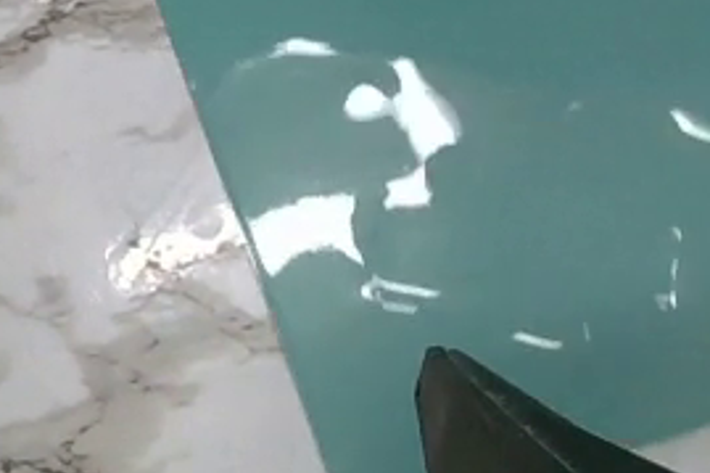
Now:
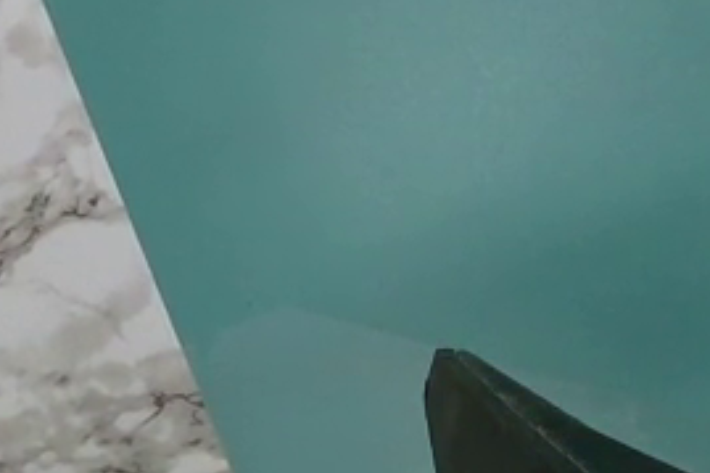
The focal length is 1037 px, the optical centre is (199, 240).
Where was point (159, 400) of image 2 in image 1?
[6, 466]
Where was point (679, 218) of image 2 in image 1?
[443, 332]
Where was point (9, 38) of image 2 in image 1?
out of view
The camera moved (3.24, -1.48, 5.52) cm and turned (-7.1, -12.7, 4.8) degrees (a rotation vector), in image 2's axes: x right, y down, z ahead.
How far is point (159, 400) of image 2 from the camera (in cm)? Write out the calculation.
Same point in image 1: (6, 466)
Lens distortion: small
Without the rotation = (6, 466) rotated by (7.1, 12.7, -4.8) degrees = (253, 337)
Disparity in x = 253 - 159 = 94 px
Pixels from centre = 253 - 199 = 54 px
Depth = (focal length * move right - pixels from centre * move ahead) / disparity = (1037 * 3.24 - 54 * 5.52) / 94 = (3359.88 - 298.08) / 94 = 3061.8 / 94 = 32.6 cm
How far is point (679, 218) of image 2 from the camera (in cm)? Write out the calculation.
Same point in image 1: (443, 332)
Lens distortion: small
Without the rotation = (443, 332) rotated by (7.1, 12.7, -4.8) degrees = (705, 173)
Disparity in y = 173 - 218 = -45 px
Pixels from centre = 173 - 240 = -67 px
Depth = (focal length * move down - pixels from centre * move ahead) / disparity = (1037 * (-1.48) - (-67) * 5.52) / (-45) = (-1534.76 - (-369.84)) / (-45) = -1164.92 / (-45) = 25.9 cm
